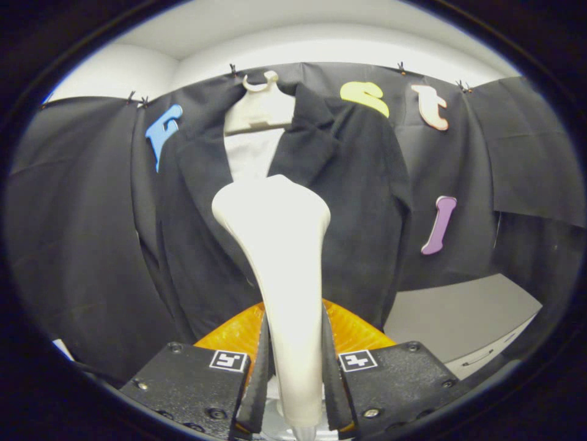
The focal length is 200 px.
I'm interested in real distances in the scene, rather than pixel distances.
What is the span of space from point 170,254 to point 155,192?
683mm

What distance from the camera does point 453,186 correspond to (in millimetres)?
643

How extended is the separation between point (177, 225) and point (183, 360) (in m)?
0.267

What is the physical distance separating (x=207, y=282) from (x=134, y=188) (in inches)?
34.76

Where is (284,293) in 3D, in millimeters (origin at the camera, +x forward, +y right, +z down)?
(114, -6, 50)

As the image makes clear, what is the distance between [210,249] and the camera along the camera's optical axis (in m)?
0.266

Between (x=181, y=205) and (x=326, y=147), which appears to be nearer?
(x=326, y=147)

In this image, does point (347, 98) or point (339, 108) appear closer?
point (339, 108)

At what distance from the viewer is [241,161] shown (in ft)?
0.864

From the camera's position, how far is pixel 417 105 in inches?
22.75

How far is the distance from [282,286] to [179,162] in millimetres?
259

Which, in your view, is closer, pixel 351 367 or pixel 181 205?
pixel 351 367

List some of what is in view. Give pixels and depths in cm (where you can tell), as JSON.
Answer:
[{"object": "white hanger", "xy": [261, 107]}, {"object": "white garment steamer", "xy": [280, 245], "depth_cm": 12.5}, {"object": "black jacket", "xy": [354, 202], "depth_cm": 24.7}]

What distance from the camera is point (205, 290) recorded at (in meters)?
0.275

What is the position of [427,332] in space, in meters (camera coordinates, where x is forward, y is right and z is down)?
(0.289, 0.288, 0.273)

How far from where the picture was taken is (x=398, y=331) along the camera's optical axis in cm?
31.8

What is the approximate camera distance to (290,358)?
0.302 ft

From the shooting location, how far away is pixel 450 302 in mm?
369
